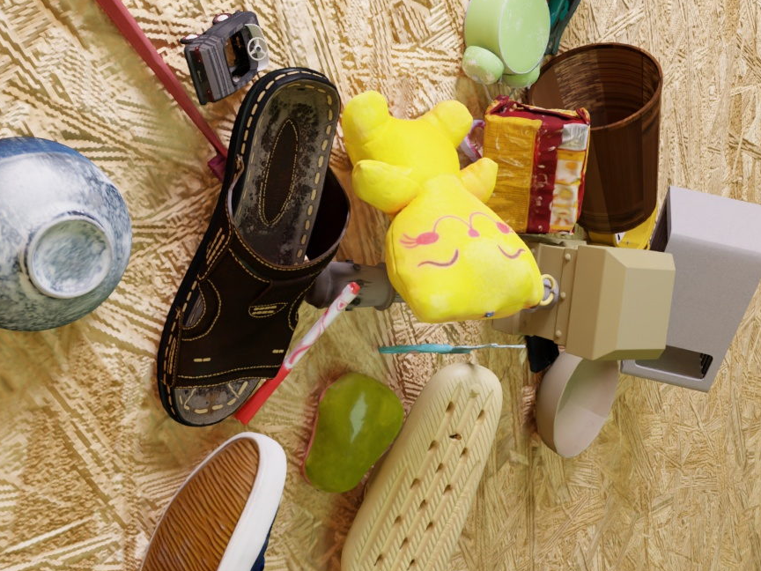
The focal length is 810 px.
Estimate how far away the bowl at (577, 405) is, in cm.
101.7
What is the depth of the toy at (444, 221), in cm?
62.4
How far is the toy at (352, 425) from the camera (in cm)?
70.9
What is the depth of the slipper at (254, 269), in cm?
56.1
